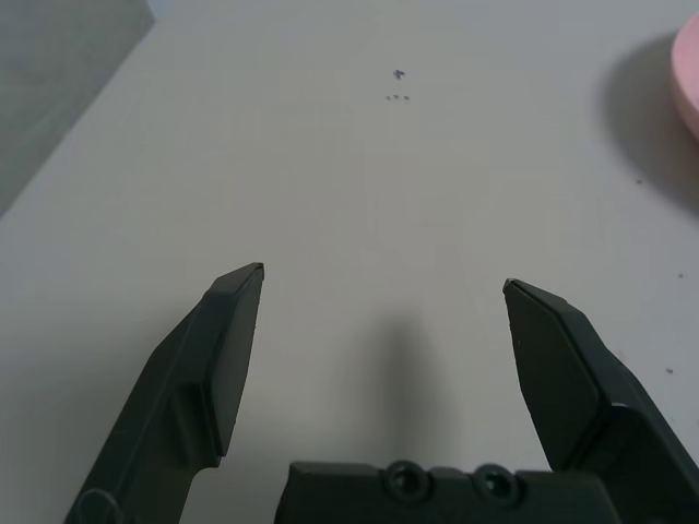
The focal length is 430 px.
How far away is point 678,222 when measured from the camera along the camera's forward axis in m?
0.185

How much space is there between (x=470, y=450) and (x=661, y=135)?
0.175 meters

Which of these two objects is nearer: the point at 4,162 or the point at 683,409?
the point at 683,409

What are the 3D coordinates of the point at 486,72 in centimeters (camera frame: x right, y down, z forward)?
(7.6, -10.7, 23.9)

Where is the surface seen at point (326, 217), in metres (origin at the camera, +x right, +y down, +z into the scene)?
(-0.011, -0.022, 0.207)

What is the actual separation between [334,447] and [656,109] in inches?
8.73

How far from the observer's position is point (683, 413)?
15.3 centimetres

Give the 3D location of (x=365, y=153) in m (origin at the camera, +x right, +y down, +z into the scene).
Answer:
(0.008, -0.057, 0.223)

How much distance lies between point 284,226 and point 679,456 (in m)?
0.169

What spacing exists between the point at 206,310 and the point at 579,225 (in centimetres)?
16.8

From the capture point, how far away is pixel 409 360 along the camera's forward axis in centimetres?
17.3

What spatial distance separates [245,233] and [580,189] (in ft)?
0.517

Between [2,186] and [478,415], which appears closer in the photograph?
[478,415]

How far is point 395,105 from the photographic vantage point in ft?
0.773

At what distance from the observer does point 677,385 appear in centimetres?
15.7

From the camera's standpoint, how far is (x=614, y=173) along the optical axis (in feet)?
0.652

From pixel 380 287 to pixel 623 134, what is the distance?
14.2cm

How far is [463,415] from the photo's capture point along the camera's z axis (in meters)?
0.161

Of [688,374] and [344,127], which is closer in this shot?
[688,374]

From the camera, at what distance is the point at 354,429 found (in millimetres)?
162

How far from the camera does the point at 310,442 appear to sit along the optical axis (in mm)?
162
